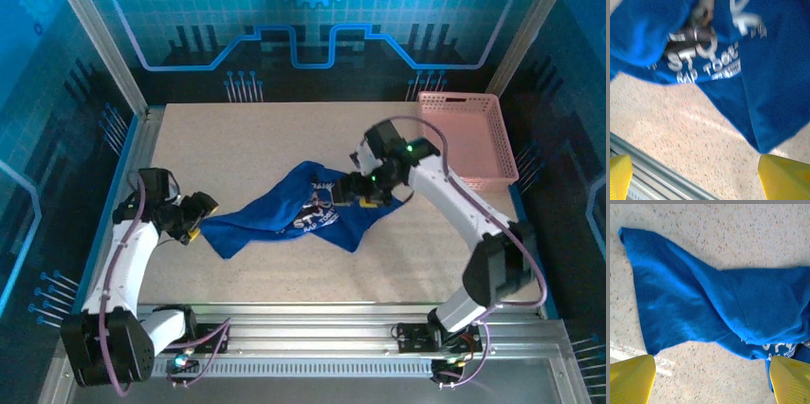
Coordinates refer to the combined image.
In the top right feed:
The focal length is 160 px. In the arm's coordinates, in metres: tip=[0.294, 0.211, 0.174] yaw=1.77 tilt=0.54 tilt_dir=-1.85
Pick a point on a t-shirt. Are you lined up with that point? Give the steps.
T-shirt: pixel (779, 71)
Going straight down, the gripper lands at: (746, 104)
Gap right in the image ≈ 0.037 m
Gap up in the image ≈ 0.048 m
Image right, in the arm's axes = (cos(yaw), sin(yaw)) = (cos(1.77), sin(1.77)) = (-0.198, 0.980)
Image up, in the arm's axes = (-sin(yaw), cos(yaw)) = (-0.980, -0.198)
Move = gap right × image right + gap up × image up = 0.037 × (-0.198, 0.980) + 0.048 × (-0.980, -0.198) = (-0.054, 0.027) m
Target = tip + move = (0.294, 0.211) + (-0.054, 0.027) = (0.240, 0.238) m
Distance to move = √((-0.054)² + 0.027²) = 0.060 m
Lined up (within 0.02 m)? 0.060 ≥ 0.02, so no
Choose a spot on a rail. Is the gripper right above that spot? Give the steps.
Rail: pixel (641, 167)
Going straight down, the gripper lands at: (746, 104)
Gap right in the image ≈ -0.232 m
Gap up in the image ≈ -0.180 m
Image right, in the arm's axes = (cos(yaw), sin(yaw)) = (cos(1.77), sin(1.77)) = (-0.198, 0.980)
Image up, in the arm's axes = (-sin(yaw), cos(yaw)) = (-0.980, -0.198)
Move = gap right × image right + gap up × image up = -0.232 × (-0.198, 0.980) + (-0.180) × (-0.980, -0.198) = (0.222, -0.192) m
Target = tip + move = (0.294, 0.211) + (0.222, -0.192) = (0.516, 0.019) m
Distance to move = √(0.222² + (-0.192)²) = 0.294 m
Lined up (within 0.02 m)? 0.294 ≥ 0.02, so no
